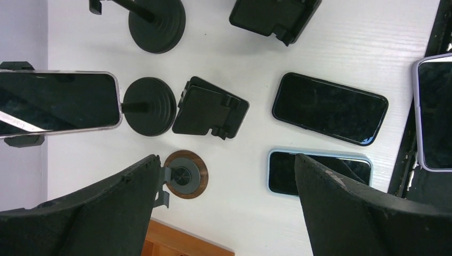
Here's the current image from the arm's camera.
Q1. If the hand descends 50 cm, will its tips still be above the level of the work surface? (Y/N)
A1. N

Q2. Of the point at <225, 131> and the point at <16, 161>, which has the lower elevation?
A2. the point at <225, 131>

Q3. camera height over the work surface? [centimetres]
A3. 37.6 cm

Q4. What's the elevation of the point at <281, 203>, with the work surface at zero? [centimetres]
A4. 0.0 cm

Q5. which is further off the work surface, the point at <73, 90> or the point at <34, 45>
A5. the point at <73, 90>

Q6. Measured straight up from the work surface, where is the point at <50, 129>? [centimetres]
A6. 20.0 cm

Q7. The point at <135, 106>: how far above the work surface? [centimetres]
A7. 4.9 cm

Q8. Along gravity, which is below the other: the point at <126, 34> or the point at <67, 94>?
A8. the point at <126, 34>

